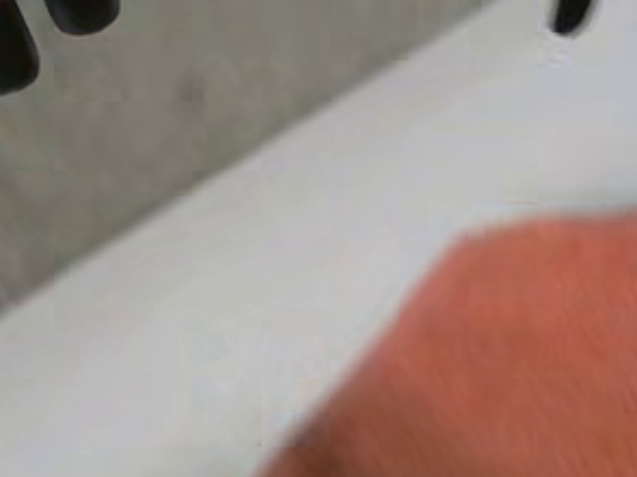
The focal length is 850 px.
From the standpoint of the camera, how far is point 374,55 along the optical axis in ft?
2.683

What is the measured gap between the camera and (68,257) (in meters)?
0.666

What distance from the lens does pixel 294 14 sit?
2.499ft

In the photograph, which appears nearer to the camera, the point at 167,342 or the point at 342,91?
the point at 167,342

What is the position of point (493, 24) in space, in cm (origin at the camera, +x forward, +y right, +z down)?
(80.6, 16.5, -20.1)

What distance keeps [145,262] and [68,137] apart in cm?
12.9

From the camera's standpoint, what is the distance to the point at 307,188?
59.9cm

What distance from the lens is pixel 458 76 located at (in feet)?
2.283

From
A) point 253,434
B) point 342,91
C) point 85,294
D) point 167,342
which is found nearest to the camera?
point 253,434

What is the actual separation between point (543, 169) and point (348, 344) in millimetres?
160

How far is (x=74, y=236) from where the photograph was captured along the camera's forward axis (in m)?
0.667

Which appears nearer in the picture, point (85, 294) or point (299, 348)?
point (299, 348)

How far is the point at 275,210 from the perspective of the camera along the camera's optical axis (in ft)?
1.918

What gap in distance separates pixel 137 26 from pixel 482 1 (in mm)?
386

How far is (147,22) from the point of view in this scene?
26.94 inches

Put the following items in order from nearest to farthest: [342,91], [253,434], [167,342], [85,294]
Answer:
[253,434]
[167,342]
[85,294]
[342,91]

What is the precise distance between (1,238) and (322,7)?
350 millimetres

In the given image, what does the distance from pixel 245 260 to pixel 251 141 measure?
0.810 feet

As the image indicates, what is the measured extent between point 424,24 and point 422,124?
0.852 ft

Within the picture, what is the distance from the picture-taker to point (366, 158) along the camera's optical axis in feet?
1.985

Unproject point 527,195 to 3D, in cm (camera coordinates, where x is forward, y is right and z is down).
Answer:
(44.2, 10.9, -2.2)

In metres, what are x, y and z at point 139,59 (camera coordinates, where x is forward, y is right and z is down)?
(0.684, -0.142, -0.142)

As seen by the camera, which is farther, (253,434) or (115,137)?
(115,137)
